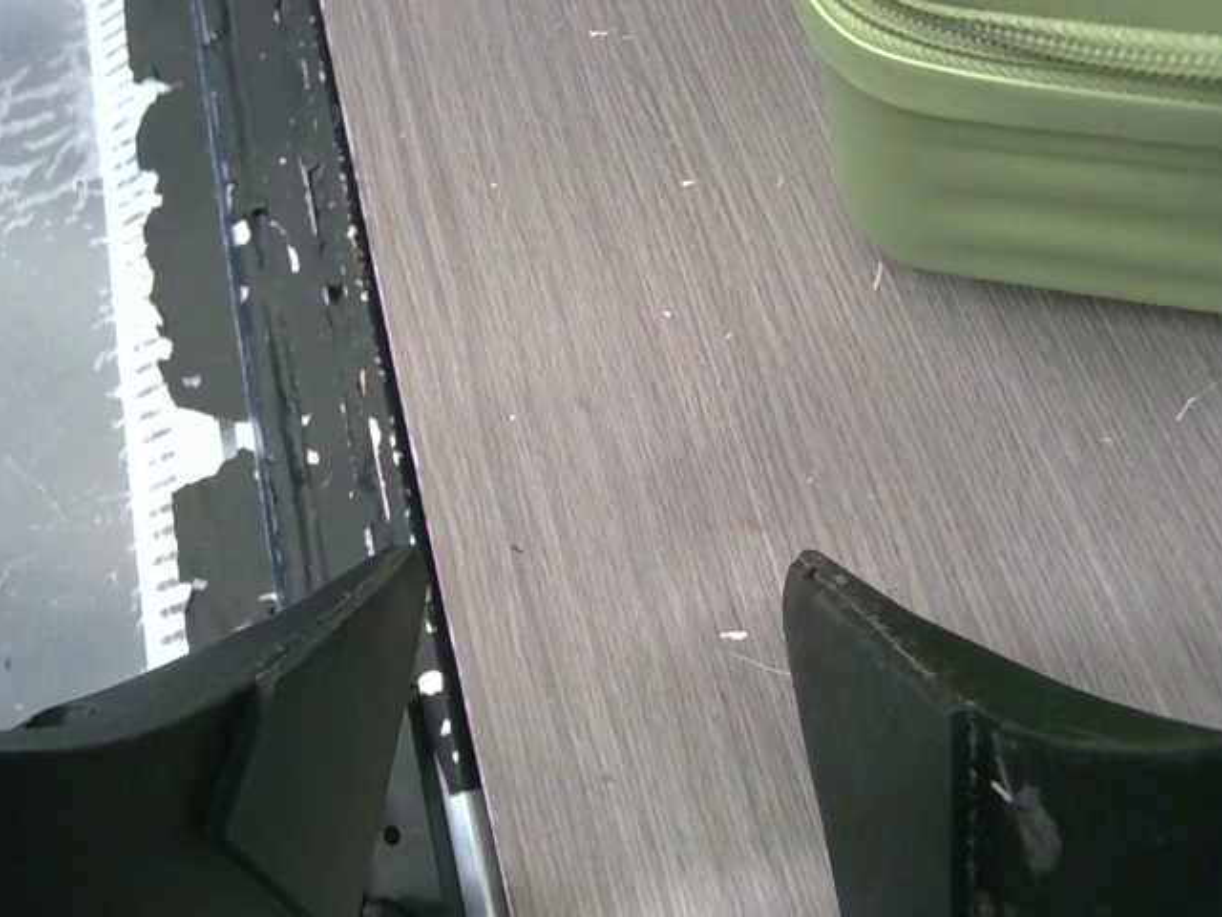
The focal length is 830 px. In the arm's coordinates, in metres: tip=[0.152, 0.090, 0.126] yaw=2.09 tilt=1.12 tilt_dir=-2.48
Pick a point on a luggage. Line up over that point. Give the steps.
Luggage: at (1142, 151)
Going straight down, the gripper lands at: (711, 609)
Error right in the image ≈ 0.103 m
Error up in the image ≈ 0.076 m
Image right, in the arm's axes = (cos(yaw), sin(yaw)) = (cos(2.09), sin(2.09)) = (-0.496, 0.868)
Image up, in the arm's axes = (-sin(yaw), cos(yaw)) = (-0.868, -0.496)
Move = error right * image right + error up * image up = 0.103 * (-0.496, 0.868) + 0.076 * (-0.868, -0.496) = (-0.117, 0.052) m
Target = tip + move = (0.152, 0.090) + (-0.117, 0.052) = (0.035, 0.142) m
Distance to move = sqrt((-0.117)^2 + 0.052^2) = 0.128 m
Lined up before moving (within 0.02 m)? 0.128 >= 0.02, so no
